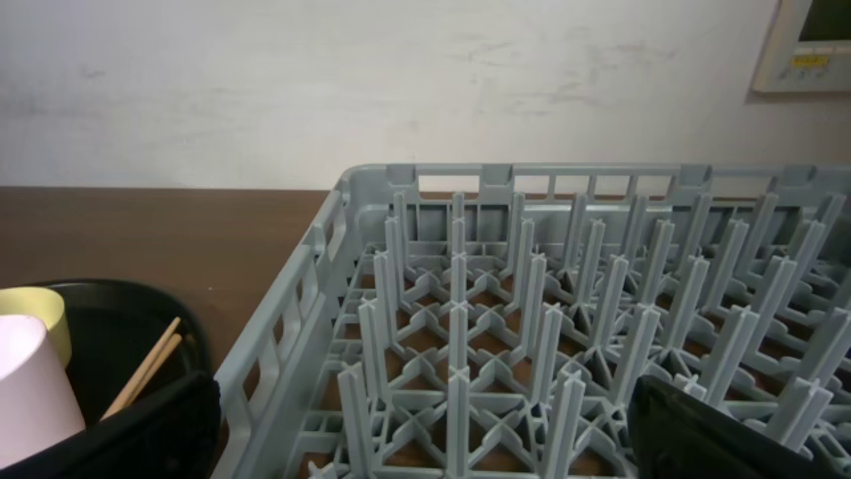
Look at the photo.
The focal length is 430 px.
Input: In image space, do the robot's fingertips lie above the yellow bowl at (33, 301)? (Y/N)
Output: N
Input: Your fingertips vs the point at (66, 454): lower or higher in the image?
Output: higher
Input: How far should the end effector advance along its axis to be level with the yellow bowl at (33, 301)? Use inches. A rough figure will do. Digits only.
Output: 8
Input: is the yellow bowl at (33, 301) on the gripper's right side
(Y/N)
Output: N
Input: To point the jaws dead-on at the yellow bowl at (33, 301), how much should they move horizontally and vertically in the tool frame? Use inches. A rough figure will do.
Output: 12 to the left / 4 down
